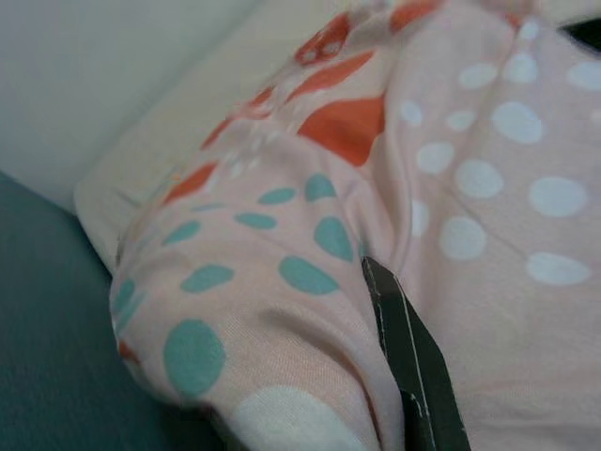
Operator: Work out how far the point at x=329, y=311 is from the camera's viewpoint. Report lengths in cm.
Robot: 6.8 cm
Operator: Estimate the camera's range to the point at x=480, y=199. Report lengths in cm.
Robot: 11.1 cm
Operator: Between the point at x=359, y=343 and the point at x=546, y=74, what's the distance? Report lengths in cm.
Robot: 12.8 cm
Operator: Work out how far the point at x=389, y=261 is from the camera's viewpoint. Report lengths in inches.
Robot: 4.1 in
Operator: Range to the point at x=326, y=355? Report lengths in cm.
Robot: 6.3 cm
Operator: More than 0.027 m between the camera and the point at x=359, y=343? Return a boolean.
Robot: true
